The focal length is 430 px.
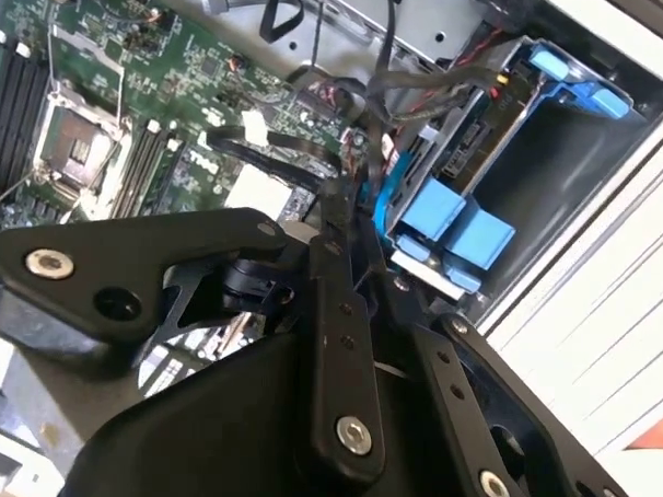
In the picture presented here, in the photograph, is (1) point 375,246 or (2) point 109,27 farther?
(2) point 109,27

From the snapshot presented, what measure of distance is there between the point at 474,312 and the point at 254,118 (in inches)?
8.79

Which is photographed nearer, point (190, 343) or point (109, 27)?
point (109, 27)

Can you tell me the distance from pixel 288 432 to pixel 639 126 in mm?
211

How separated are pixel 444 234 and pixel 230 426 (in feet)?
0.627

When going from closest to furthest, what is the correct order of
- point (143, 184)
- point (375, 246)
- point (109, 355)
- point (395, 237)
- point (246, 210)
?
point (109, 355) → point (246, 210) → point (375, 246) → point (395, 237) → point (143, 184)

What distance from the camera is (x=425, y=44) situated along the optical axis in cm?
24.1

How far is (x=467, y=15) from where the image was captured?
0.233 metres

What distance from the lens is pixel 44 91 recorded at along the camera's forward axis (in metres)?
0.354

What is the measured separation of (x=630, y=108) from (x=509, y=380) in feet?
0.510

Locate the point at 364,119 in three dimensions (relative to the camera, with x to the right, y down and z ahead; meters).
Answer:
(0.026, -0.100, 0.336)

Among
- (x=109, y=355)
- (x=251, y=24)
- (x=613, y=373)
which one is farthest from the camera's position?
(x=613, y=373)

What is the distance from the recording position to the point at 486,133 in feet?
0.673

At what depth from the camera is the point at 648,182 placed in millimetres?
351

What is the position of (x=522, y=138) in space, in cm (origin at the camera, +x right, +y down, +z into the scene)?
(14.1, -8.1, 32.0)

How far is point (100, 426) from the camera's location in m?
0.061

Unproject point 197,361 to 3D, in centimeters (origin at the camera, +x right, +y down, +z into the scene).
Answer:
(-13.5, 11.4, 43.5)

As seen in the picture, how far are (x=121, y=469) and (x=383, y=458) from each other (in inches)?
1.40

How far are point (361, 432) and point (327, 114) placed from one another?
299 mm

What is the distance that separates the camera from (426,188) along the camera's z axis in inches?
8.48

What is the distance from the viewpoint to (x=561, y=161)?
249 mm

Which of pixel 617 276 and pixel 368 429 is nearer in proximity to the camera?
pixel 368 429

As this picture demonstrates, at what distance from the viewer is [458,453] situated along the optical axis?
0.069 m
